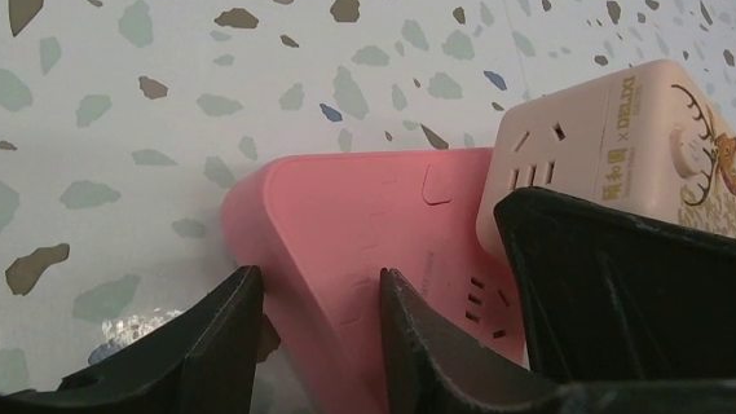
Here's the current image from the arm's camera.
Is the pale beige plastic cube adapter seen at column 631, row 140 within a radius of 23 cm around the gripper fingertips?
Yes
